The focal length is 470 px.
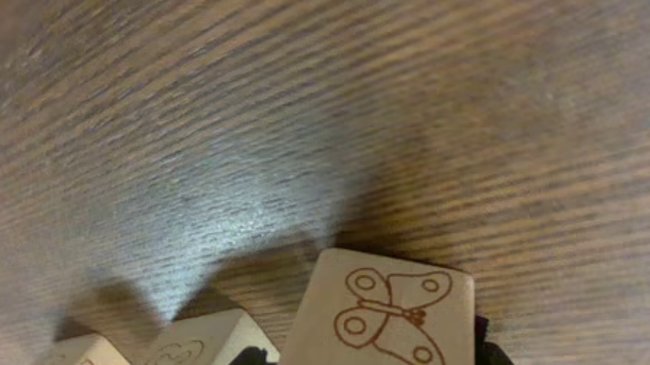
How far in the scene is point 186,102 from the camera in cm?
9.0

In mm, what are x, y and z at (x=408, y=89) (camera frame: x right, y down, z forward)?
(13, -15, 75)

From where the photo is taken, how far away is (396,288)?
8.6 cm

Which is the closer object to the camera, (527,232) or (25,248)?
(527,232)

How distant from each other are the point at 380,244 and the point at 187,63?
4.9cm

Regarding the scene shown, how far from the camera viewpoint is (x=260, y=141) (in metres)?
0.09

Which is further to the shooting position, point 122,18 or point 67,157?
point 67,157

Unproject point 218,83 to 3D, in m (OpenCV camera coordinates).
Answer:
(-0.019, -0.018, 0.086)

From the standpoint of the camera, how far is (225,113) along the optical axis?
0.09 metres

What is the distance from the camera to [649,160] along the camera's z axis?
68 millimetres

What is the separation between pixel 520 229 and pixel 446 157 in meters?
0.02

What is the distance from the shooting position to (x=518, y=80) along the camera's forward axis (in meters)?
0.07

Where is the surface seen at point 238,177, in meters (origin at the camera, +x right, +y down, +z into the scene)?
(-0.017, -0.001, 0.095)

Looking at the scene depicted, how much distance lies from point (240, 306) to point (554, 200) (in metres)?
0.08

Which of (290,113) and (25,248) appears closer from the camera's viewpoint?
(290,113)

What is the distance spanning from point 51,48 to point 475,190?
0.278 ft

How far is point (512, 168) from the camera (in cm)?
7.6

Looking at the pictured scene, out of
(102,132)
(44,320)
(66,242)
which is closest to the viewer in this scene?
(102,132)

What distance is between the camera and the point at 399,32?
7.1 centimetres

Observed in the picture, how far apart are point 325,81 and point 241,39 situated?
16 mm

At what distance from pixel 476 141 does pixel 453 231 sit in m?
0.02

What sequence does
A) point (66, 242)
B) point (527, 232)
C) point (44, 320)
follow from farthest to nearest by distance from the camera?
1. point (44, 320)
2. point (66, 242)
3. point (527, 232)

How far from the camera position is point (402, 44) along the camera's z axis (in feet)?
0.23
